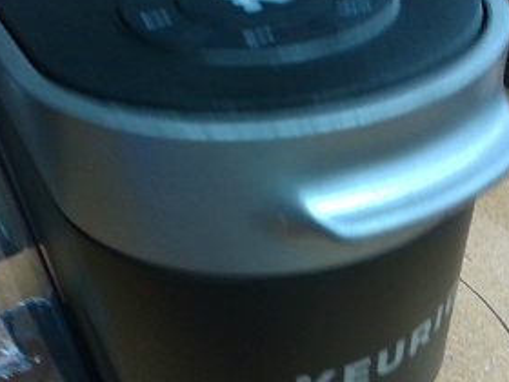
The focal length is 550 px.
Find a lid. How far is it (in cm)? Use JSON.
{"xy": [259, 28], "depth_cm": 12.3}
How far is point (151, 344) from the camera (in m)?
0.14
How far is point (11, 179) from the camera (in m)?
0.26
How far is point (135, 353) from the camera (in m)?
0.15
